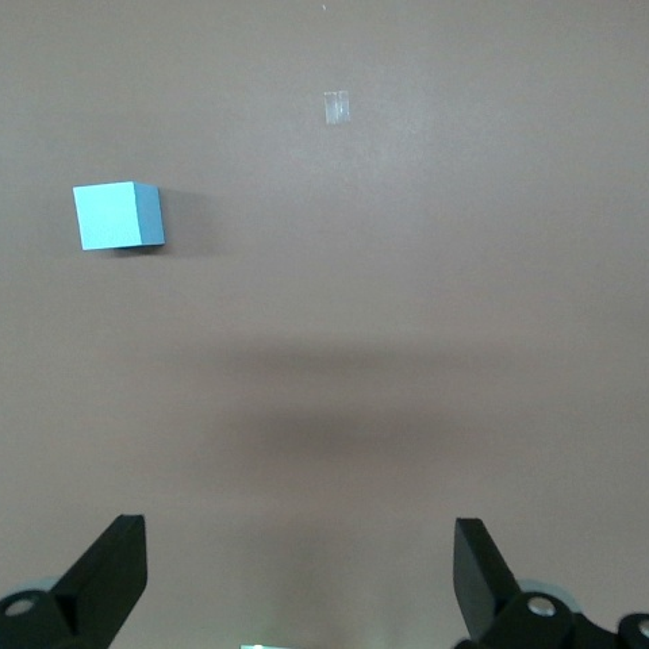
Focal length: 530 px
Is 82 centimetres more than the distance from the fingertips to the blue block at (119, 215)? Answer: yes
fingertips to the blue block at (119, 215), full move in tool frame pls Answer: left: 19.7 centimetres, up: 14.2 centimetres, forward: 34.8 centimetres
